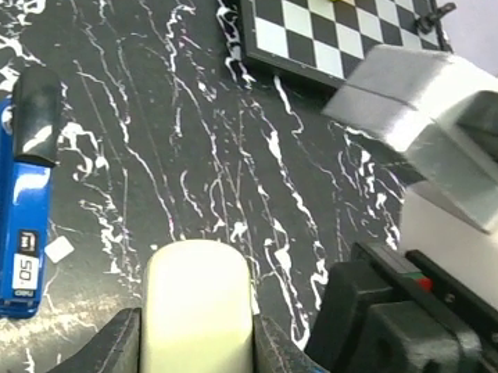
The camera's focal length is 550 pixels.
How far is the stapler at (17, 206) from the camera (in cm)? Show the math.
Real span: about 15.3 cm
Opposite edges: (6, 316), (32, 65)
Span in pixels = sqrt((32 - 6)^2 + (316 - 65)^2) = 252 px
Depth = focal length * real span / span in pixels = 550 * 15.3 / 252 = 33.4 cm
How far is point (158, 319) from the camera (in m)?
0.132
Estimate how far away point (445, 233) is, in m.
0.147
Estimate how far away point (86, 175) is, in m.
0.393
